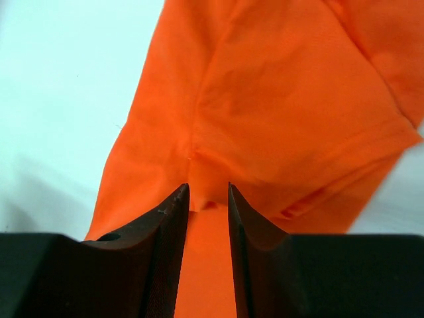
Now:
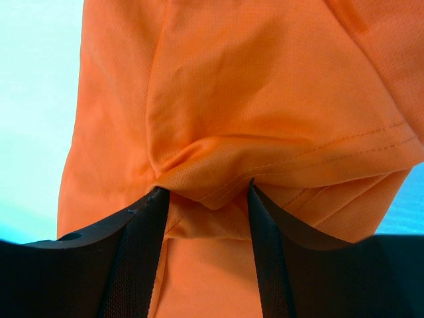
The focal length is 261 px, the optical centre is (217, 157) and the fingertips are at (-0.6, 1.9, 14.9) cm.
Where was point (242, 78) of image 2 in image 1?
[277, 83]
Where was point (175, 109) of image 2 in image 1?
[221, 101]
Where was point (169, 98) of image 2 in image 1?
[218, 92]
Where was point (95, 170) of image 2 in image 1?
[143, 144]
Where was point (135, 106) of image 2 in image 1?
[188, 96]
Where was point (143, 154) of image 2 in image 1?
[187, 133]
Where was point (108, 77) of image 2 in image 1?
[170, 71]
